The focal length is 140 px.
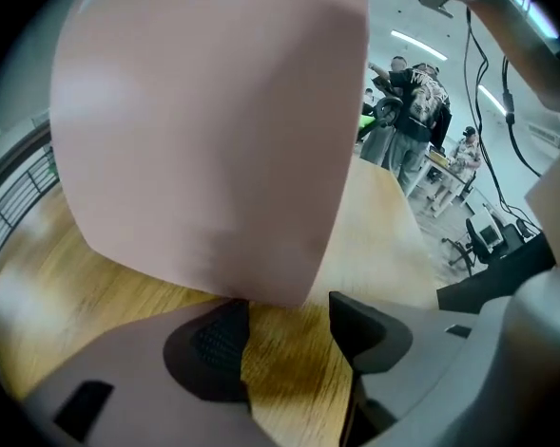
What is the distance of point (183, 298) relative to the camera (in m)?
0.121

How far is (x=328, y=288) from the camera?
134mm

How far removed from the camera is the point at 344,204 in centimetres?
21.6

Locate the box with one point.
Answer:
[210,136]

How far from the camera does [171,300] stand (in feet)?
0.345

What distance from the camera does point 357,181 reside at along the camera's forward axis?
27.6 cm
